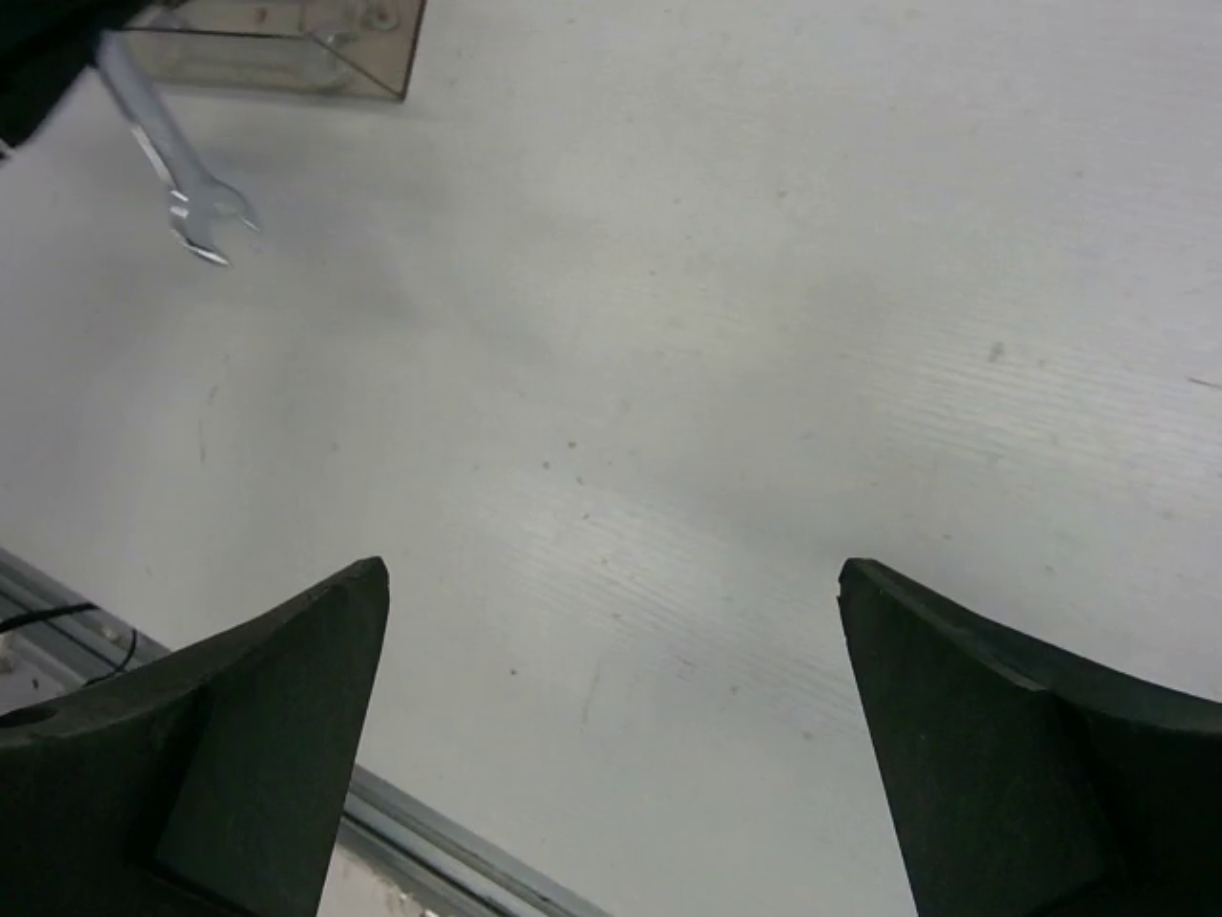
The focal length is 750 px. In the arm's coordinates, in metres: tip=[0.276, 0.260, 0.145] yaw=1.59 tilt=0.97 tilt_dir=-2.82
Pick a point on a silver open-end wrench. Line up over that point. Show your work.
Silver open-end wrench: pixel (201, 199)
Where the gripper would land: (774, 546)
Error right in the image: about -0.266 m
Error up in the image: about 0.170 m
Image right, in the arm's axes = (cos(yaw), sin(yaw)) = (cos(1.59), sin(1.59)) = (-0.019, 1.000)
Image up, in the arm's axes = (-sin(yaw), cos(yaw)) = (-1.000, -0.019)
Move = error right * image right + error up * image up = -0.266 * (-0.019, 1.000) + 0.170 * (-1.000, -0.019) = (-0.165, -0.269) m
Goal = tip + move = (0.276, 0.260) + (-0.165, -0.269) = (0.111, -0.009) m
Distance to move = sqrt((-0.165)^2 + (-0.269)^2) = 0.316 m
Lined up before moving (within 0.02 m)? 0.316 >= 0.02, so no
